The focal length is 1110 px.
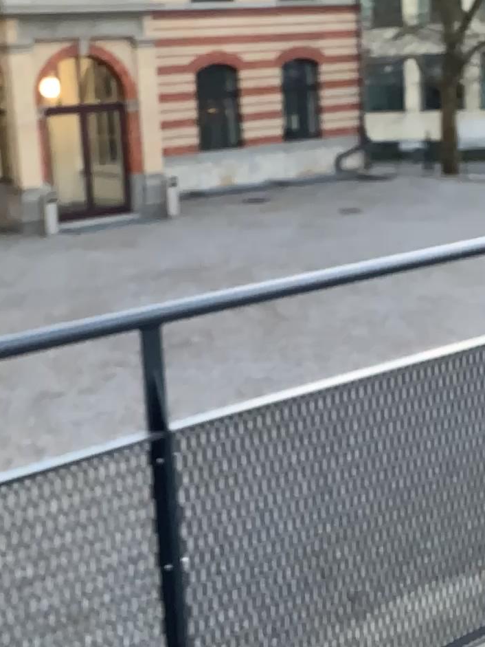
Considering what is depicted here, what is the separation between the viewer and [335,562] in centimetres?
222

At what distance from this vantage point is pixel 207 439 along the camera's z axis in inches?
77.6

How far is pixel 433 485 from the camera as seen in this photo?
2.36m

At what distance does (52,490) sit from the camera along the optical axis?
1.79 meters

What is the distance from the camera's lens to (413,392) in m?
2.29

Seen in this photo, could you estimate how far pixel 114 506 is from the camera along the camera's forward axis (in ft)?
6.16

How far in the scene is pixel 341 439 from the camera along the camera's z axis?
2180 millimetres
